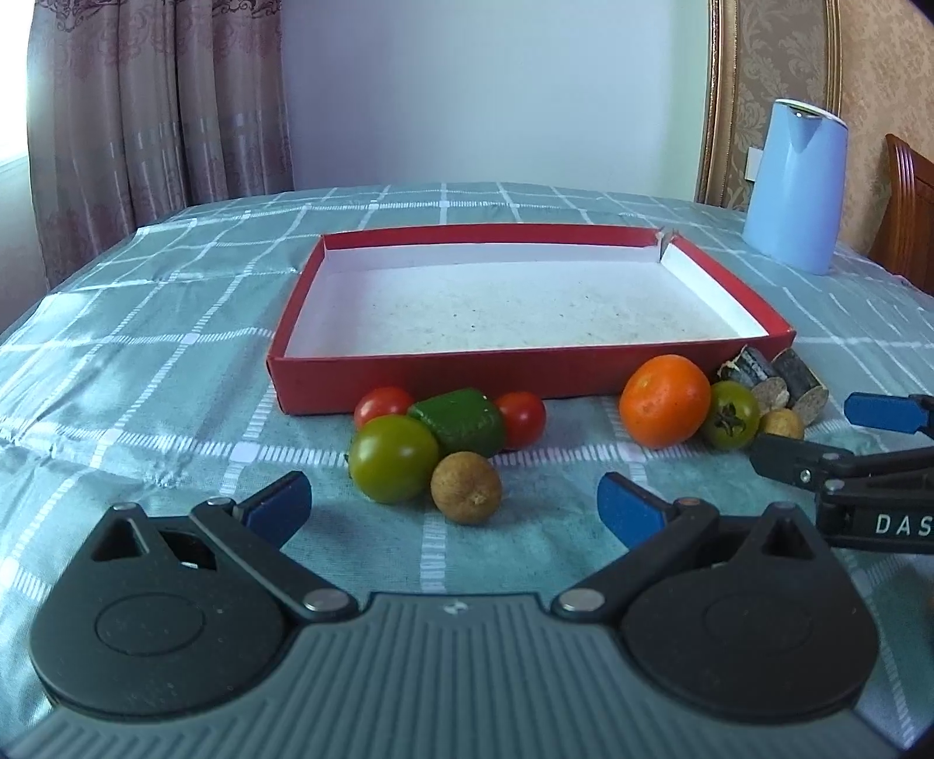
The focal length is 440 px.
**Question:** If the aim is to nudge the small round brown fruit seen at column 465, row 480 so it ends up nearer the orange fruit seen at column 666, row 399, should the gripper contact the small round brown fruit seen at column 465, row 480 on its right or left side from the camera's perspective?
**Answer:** Left.

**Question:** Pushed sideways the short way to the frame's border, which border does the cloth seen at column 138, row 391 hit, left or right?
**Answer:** Left.

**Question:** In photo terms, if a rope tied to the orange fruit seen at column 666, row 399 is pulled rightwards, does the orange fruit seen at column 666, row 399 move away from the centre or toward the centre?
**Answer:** Away from the centre.

